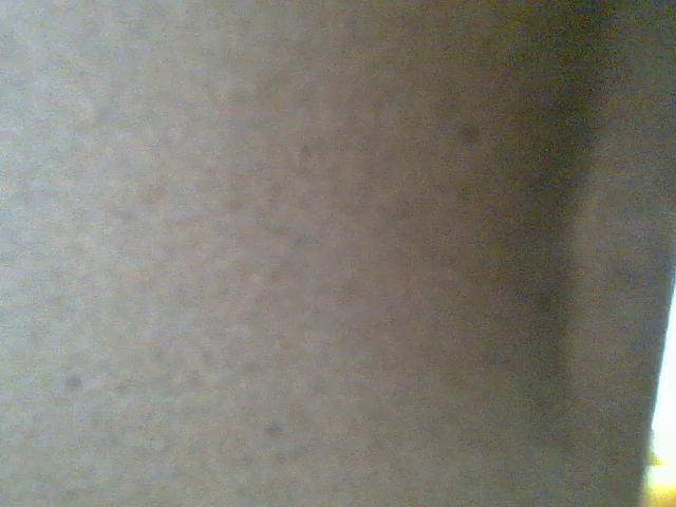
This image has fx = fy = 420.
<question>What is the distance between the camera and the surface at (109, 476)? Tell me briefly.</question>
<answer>Depth: 5.1 centimeters.</answer>
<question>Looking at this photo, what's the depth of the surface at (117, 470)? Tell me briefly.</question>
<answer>It's about 5.0 centimeters away.</answer>
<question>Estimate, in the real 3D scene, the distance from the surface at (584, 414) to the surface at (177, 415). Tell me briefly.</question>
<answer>Around 5.1 centimeters.</answer>
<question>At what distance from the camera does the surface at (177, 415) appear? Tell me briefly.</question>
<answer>4.9 centimeters from the camera.</answer>
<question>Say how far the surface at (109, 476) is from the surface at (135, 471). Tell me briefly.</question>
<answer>Around 0.3 centimeters, point to point.</answer>
